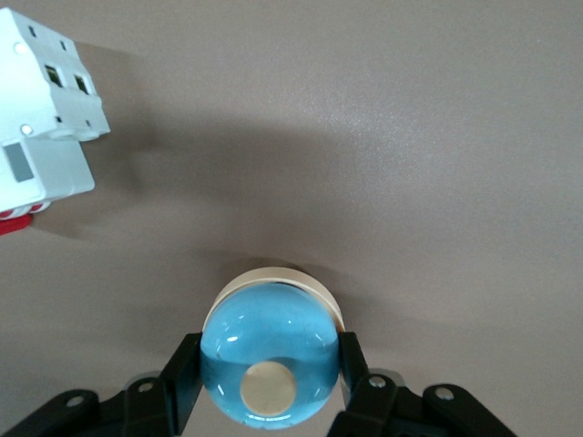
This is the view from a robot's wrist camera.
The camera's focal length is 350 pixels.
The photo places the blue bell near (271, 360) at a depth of 123 mm.
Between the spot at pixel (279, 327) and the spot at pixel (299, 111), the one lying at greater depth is the spot at pixel (299, 111).
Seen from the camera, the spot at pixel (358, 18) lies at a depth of 153 mm.
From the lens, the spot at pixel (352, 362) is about 127 mm away.
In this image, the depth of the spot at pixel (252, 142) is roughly 164 mm.
